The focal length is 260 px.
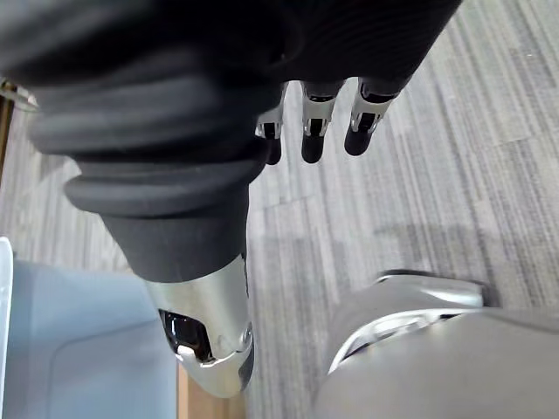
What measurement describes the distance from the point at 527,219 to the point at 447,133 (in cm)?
22.4

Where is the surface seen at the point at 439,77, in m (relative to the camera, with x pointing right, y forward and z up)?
(0.372, 0.590, 0.318)

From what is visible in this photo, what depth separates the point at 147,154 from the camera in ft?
0.163

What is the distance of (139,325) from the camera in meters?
0.516

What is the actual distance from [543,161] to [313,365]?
0.621 meters

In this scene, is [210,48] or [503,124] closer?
[210,48]

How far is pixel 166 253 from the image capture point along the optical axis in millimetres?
61

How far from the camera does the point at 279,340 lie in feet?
2.194

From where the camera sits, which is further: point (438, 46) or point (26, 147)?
point (26, 147)

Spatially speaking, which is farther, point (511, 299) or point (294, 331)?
point (294, 331)

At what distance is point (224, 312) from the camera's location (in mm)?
71

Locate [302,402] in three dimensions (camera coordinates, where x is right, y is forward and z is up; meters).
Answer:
(0.068, 0.614, -0.427)

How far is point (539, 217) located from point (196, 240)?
64.7 centimetres

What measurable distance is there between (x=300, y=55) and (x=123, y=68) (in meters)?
0.042

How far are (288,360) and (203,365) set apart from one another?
648mm

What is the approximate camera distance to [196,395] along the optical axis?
58.0 cm

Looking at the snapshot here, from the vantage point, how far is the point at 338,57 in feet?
0.236

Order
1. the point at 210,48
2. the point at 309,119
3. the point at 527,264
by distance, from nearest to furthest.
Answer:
the point at 210,48 → the point at 309,119 → the point at 527,264

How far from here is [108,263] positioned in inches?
42.35

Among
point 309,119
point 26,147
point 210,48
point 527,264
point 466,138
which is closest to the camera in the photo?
point 210,48

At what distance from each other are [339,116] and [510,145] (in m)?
0.362

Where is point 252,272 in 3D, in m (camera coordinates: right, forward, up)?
(-0.057, 0.741, -0.150)

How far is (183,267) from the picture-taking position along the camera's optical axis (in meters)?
0.063
